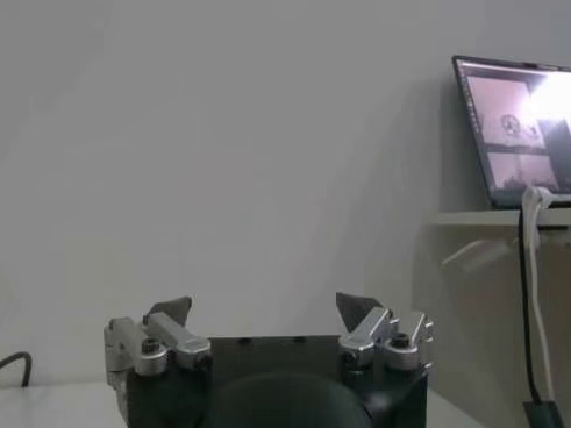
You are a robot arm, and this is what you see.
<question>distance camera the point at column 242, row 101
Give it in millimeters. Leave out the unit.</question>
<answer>555</answer>
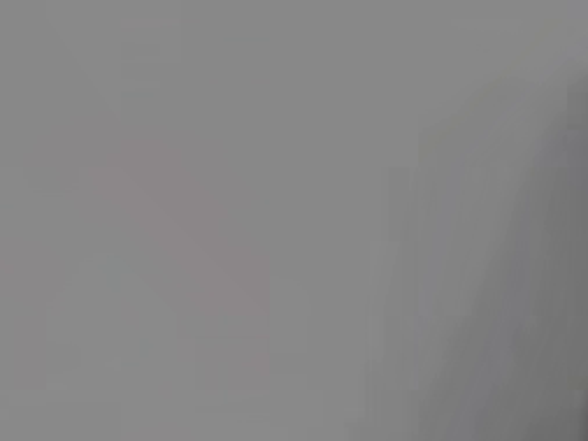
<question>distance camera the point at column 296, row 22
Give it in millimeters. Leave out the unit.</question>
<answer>606</answer>
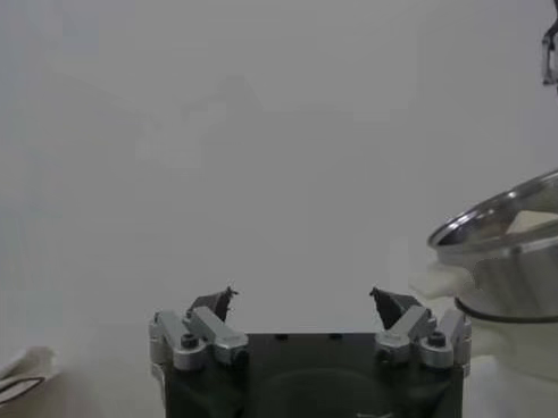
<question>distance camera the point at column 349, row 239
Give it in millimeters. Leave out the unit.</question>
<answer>628</answer>
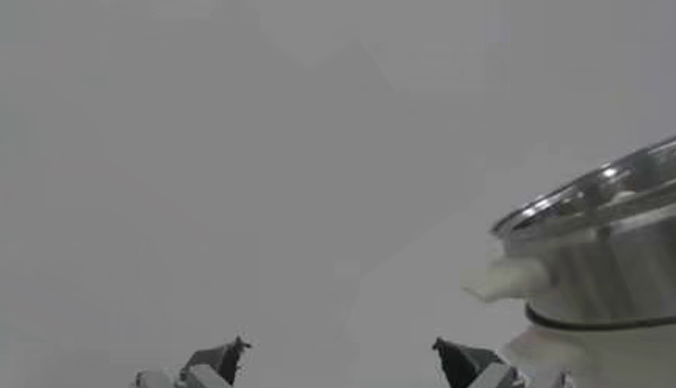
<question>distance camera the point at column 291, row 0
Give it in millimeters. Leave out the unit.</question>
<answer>630</answer>
